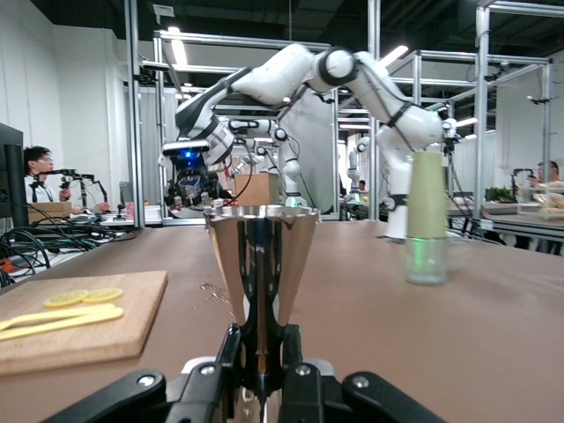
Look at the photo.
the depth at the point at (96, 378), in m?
approx. 0.315 metres
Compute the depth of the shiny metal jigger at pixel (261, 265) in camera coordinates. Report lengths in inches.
approx. 4.9 inches
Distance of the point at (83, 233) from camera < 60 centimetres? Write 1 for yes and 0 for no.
0
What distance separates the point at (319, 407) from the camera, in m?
approx. 0.093 metres
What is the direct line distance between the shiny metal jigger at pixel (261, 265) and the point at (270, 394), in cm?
approx. 5.4 centimetres
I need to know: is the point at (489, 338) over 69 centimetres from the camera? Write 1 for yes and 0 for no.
0
